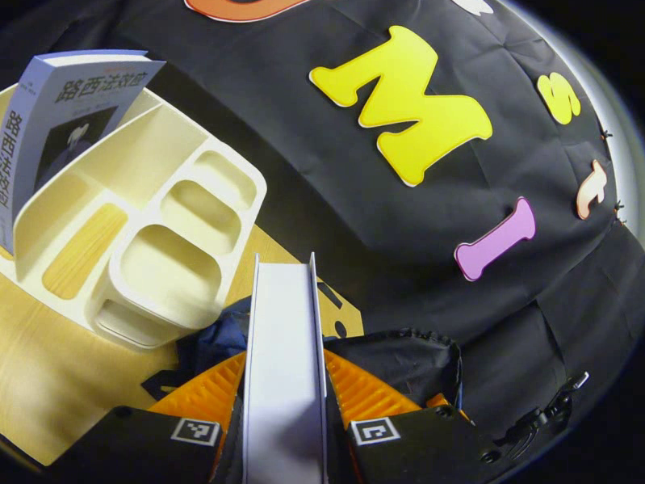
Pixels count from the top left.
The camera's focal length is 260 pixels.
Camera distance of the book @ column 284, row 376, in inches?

It's 3.9 inches away.

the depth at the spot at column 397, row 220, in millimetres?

559 millimetres, roughly.

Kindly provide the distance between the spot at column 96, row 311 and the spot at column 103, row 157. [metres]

Around 0.226 metres.

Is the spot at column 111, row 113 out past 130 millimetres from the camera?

yes

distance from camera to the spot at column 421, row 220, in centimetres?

The spot at column 421, row 220 sits about 55.1 centimetres away.

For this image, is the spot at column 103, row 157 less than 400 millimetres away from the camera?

yes

